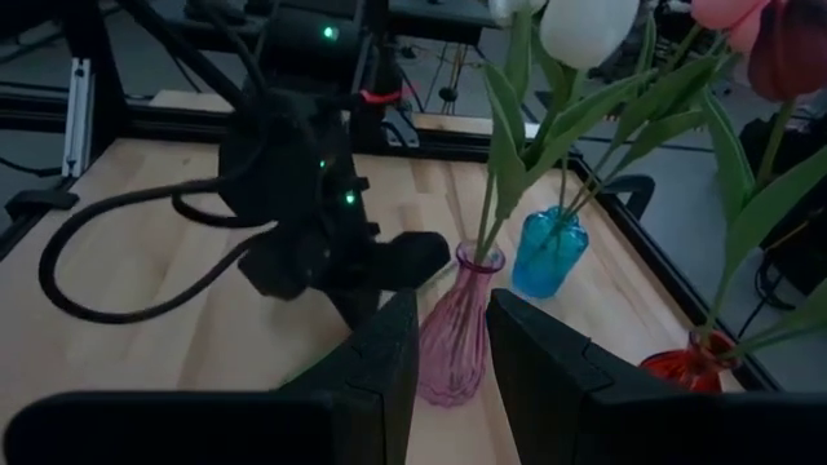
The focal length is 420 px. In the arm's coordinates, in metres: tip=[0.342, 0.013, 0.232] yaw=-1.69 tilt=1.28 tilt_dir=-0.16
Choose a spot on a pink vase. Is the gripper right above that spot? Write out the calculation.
Pink vase: at (451, 339)
Where the gripper would land: below the image
Error right in the image: about 0.038 m
Error up in the image: about 0.135 m
Image right, in the arm's axes = (cos(yaw), sin(yaw)) = (cos(-1.69), sin(-1.69)) = (-0.119, -0.993)
Image up, in the arm's axes = (-sin(yaw), cos(yaw)) = (0.993, -0.119)
Move = error right * image right + error up * image up = 0.038 * (-0.119, -0.993) + 0.135 * (0.993, -0.119) = (0.130, -0.054) m
Goal = tip + move = (0.342, 0.013) + (0.130, -0.054) = (0.472, -0.041) m
Length of the move = sqrt(0.130^2 + (-0.054)^2) = 0.141 m
Lined up (within 0.02 m)? 0.141 >= 0.02, so no
